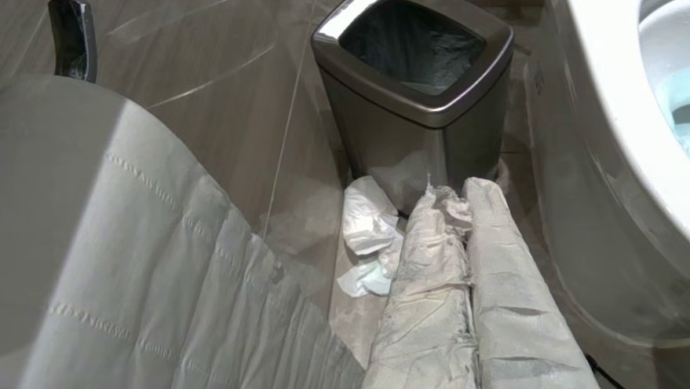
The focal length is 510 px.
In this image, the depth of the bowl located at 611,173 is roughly 402 millimeters.
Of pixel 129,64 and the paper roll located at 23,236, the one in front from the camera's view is the paper roll located at 23,236.
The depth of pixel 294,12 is 658 millimeters.
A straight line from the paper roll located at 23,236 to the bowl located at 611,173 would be 396 millimeters long.
